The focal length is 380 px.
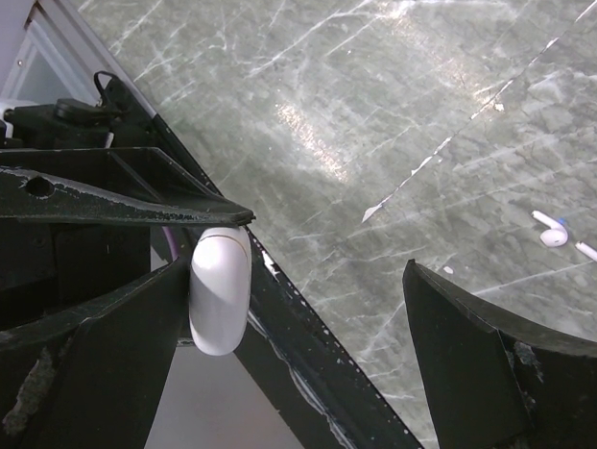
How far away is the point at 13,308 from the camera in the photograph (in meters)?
0.177

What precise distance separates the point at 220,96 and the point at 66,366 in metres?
0.389

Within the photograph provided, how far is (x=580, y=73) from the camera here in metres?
0.275

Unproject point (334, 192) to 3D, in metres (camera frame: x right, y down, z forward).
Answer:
(0.036, -0.031, 0.374)

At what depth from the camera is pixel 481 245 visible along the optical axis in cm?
31.8

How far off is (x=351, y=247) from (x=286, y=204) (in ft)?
0.274

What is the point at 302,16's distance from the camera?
1.213 feet

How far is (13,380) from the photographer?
0.064 m

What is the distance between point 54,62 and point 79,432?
24.35 inches

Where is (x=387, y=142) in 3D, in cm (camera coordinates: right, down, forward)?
(8.2, -7.5, 34.5)

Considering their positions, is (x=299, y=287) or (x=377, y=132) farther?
(x=299, y=287)

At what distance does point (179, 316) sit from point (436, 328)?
0.090 m

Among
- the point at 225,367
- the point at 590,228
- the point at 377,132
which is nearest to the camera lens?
the point at 590,228

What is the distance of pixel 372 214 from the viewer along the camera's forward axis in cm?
35.9

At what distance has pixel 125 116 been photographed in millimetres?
471

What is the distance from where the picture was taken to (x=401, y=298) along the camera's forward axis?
354 mm

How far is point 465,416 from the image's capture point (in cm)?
9.1

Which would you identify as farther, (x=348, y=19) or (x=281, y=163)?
(x=281, y=163)

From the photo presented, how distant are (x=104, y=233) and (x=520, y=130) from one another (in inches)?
12.06

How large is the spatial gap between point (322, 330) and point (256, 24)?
0.327m

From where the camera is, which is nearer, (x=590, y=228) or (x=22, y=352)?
(x=22, y=352)

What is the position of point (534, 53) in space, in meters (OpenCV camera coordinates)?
(0.184, -0.133, 0.286)

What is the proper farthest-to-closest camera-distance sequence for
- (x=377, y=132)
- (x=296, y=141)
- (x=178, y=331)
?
(x=296, y=141) > (x=377, y=132) > (x=178, y=331)
